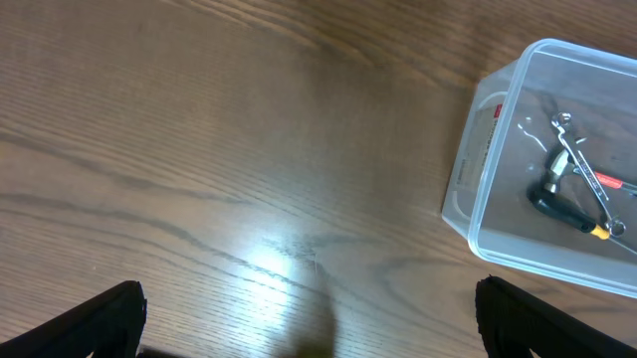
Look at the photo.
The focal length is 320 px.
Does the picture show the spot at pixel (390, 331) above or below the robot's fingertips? Below.
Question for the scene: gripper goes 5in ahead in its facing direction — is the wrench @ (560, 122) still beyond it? Yes.
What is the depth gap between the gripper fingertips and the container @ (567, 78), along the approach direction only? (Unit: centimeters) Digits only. 24.7
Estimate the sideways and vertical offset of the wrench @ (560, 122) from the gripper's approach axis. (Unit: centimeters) 26.4 to the right, 2.7 down
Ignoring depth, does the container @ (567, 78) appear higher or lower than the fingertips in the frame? Higher.
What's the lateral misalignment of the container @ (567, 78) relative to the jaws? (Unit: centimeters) 23.6 to the right
